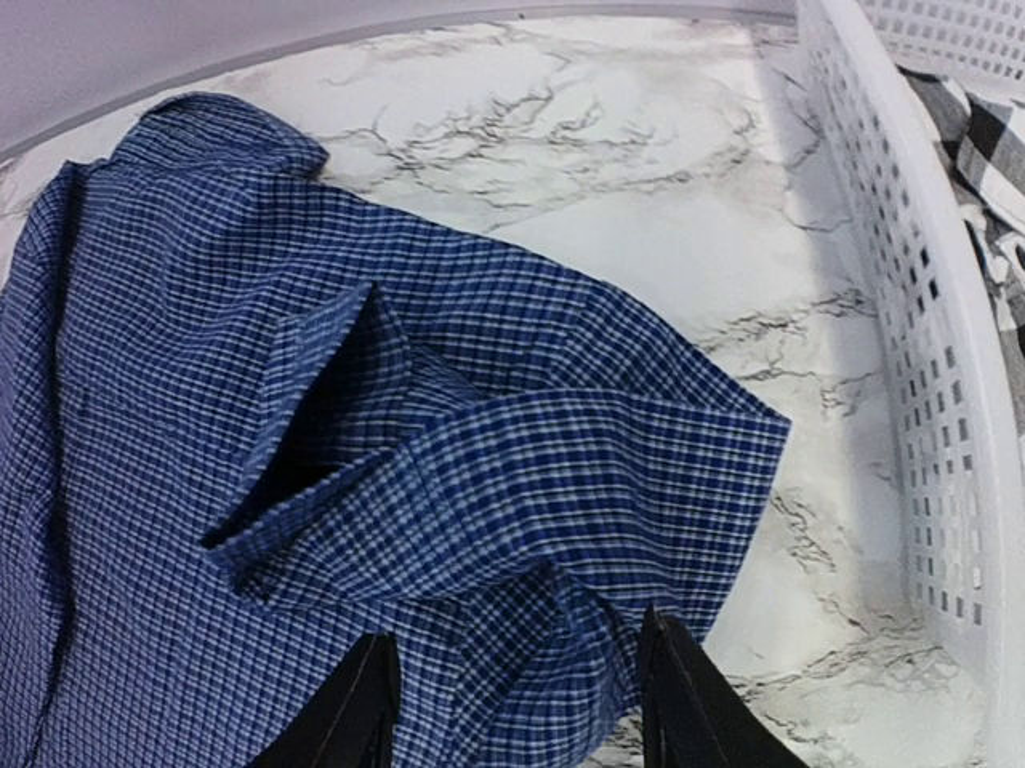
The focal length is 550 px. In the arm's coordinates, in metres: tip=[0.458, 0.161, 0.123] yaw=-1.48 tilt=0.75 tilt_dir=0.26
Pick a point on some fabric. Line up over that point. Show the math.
Fabric: pixel (439, 444)
Going straight down, the gripper lands at: (546, 599)
Offset right in the image ~ -0.027 m
Offset up in the image ~ 0.051 m
Image right, in the arm's axes = (cos(yaw), sin(yaw)) = (cos(-1.48), sin(-1.48)) = (0.091, -0.996)
Image up, in the arm's axes = (-sin(yaw), cos(yaw)) = (0.996, 0.091)
Move = offset right * image right + offset up * image up = -0.027 * (0.091, -0.996) + 0.051 * (0.996, 0.091) = (0.048, 0.032) m
Goal = tip + move = (0.458, 0.161) + (0.048, 0.032) = (0.506, 0.193) m
Distance to move = sqrt(0.048**2 + 0.032**2) = 0.058 m
Lined up already (within 0.02 m)? 0.058 >= 0.02, so no
